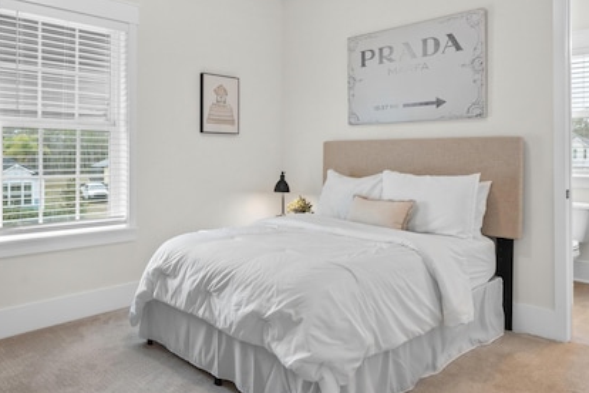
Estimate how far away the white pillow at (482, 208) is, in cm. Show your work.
Edges: (488, 180), (477, 234)
Real span ≈ 36.5 cm
Span in pixels = sqrt((488 - 477)^2 + (234 - 180)^2) = 55 px
Focal length ≈ 500 px
Distance = focal length * real span / span in pixels = 500 * 36.5 / 55 = 331.8 cm
